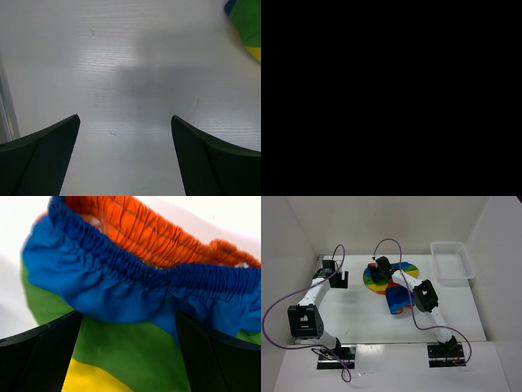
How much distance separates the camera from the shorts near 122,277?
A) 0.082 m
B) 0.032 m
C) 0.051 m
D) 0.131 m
D
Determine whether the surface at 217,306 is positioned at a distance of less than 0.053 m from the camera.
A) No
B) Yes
A
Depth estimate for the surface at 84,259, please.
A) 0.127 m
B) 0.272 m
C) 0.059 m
A
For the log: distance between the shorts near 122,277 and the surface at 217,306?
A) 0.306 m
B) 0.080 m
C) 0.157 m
B
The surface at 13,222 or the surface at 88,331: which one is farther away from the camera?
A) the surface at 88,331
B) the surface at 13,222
B
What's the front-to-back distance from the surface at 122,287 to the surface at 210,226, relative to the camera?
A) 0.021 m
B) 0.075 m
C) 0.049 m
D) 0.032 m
C
